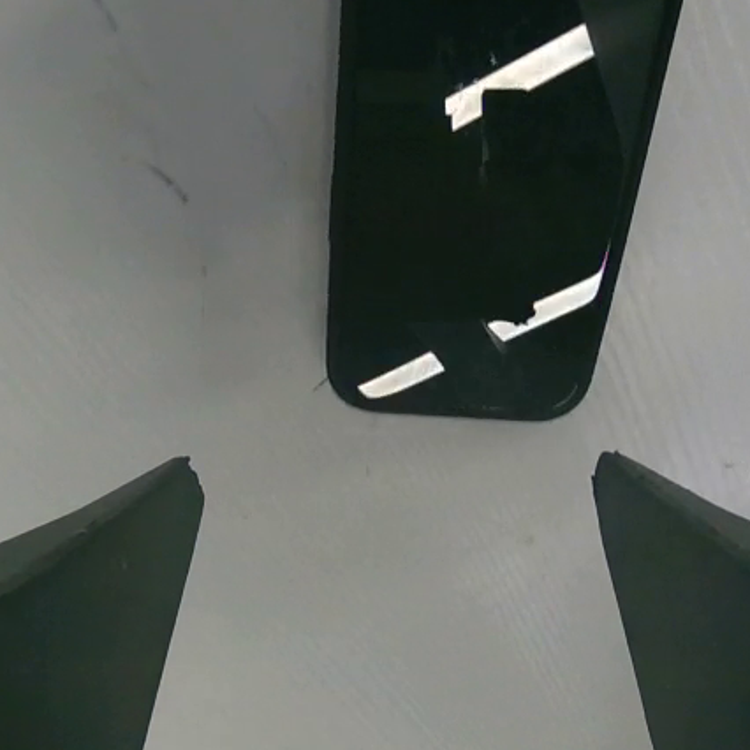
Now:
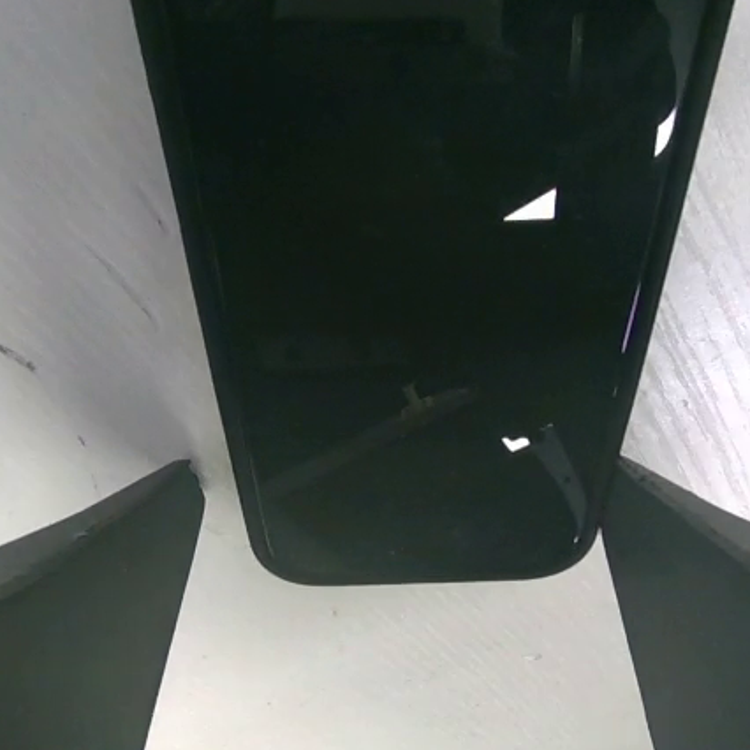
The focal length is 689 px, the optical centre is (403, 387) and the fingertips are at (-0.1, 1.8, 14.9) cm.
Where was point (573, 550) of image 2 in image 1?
[572, 391]
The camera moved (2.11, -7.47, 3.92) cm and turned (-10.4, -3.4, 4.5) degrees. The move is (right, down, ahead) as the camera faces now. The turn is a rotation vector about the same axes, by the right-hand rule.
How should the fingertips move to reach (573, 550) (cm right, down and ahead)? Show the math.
Same point in image 1: (572, 391)
Lens distortion: small
Corrected for the turn = (572, 391) rotated by (10.4, 3.4, -4.5) degrees = (614, 248)
Shift in y = 248 - 550 = -302 px
Pixels from centre = 248 - 387 = -139 px
Depth = (focal length · move down - pixels from centre · move ahead) / shift = (689 · (-7.47) - (-139) · 3.92) / (-302) = (-5146.83 - (-544.88)) / (-302) = -4601.95 / (-302) = 15.2 cm
Right of the camera = (x - centre x) · depth / focal length = (573 - 403) · 15.2 / 689 = 3.8 cm
Down from the camera = (y - centre y) · depth / focal length = (550 - 387) · 15.2 / 689 = 3.6 cm
From the fingertips = (right, down, depth) - fingertips = (3.8, 3.6, 15.2) - (-0.1, 1.8, 14.9) = (3.9, 1.8, 0.3) cm
Would closing now pinch that exact spot? maybe
